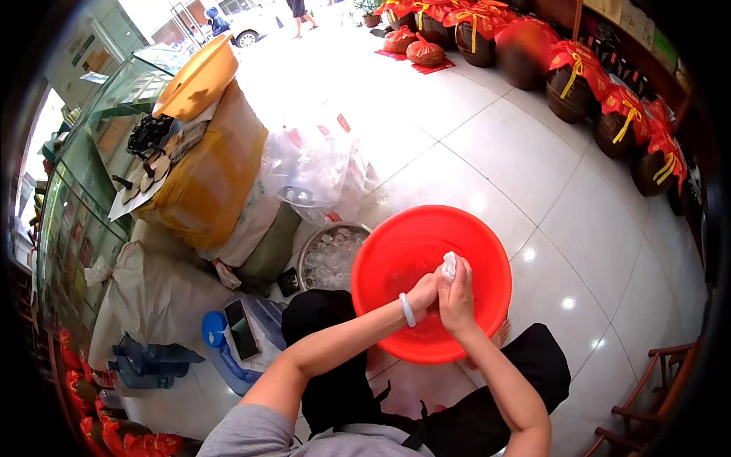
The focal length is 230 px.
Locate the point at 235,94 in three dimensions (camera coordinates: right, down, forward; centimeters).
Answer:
(-37.1, -38.8, 51.6)

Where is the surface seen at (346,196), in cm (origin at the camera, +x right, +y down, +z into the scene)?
(-6.0, -11.3, 82.1)

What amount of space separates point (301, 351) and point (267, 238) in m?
0.590

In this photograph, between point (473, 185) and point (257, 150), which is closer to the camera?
point (257, 150)

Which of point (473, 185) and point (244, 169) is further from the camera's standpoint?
point (473, 185)

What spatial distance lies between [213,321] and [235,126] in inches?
21.59

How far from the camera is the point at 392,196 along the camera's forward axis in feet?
3.152

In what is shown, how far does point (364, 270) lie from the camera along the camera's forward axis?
1.815ft

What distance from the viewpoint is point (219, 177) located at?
1.672 ft

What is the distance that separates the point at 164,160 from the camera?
1.403 feet

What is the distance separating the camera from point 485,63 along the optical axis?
1.037 meters

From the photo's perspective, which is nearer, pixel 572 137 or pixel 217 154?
pixel 217 154

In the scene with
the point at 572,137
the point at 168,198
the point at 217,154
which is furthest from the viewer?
the point at 572,137

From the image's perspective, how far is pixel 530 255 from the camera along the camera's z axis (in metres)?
0.687

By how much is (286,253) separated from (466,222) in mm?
678

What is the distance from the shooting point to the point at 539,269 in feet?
2.160

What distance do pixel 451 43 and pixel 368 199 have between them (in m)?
1.256

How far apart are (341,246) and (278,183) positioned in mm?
322

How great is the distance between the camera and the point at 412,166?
3.211 ft

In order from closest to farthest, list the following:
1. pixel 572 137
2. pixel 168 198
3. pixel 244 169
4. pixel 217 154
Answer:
pixel 168 198 < pixel 217 154 < pixel 244 169 < pixel 572 137

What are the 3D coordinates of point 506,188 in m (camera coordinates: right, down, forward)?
(0.594, -0.168, 0.834)

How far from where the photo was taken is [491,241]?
18.92 inches

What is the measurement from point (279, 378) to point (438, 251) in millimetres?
655
